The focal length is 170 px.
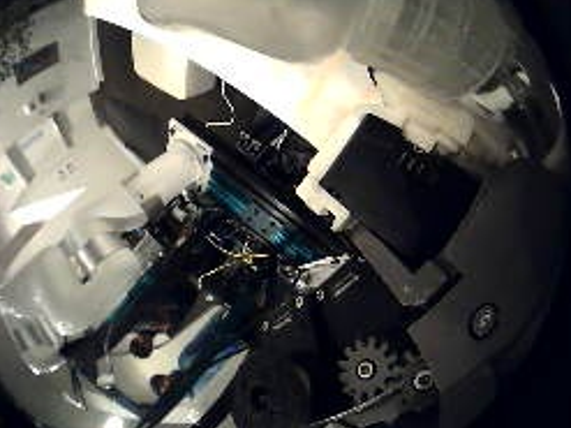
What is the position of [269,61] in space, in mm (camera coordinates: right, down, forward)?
(-15, -234, 207)

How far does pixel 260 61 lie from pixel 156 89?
5.599 feet

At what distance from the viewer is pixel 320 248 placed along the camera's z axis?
15.99 inches

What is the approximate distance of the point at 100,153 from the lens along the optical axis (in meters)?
1.830

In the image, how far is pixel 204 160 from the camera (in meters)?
0.331

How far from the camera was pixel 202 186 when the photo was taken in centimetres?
40.5

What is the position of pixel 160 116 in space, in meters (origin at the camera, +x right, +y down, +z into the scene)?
(-1.261, -0.981, 1.318)

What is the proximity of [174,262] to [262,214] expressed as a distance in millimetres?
216

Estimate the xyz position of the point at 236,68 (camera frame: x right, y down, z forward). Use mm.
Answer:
(-75, -251, 229)

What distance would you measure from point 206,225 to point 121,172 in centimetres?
287.5

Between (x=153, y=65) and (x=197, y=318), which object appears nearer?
(x=153, y=65)

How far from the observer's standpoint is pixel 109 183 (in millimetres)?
1755

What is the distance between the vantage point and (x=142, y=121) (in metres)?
1.505

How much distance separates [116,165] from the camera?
193.4 centimetres

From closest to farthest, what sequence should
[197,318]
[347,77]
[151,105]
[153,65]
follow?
[347,77]
[153,65]
[151,105]
[197,318]

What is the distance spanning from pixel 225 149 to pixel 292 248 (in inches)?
11.29

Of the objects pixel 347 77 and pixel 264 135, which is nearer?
pixel 347 77

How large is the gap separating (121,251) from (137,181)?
0.139 m

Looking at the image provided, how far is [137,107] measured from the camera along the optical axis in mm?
1357

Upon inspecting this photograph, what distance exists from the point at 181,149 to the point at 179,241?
207mm

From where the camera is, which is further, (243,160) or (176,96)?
(176,96)

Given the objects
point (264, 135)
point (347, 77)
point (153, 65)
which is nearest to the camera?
point (347, 77)

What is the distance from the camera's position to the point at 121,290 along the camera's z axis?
0.195 meters
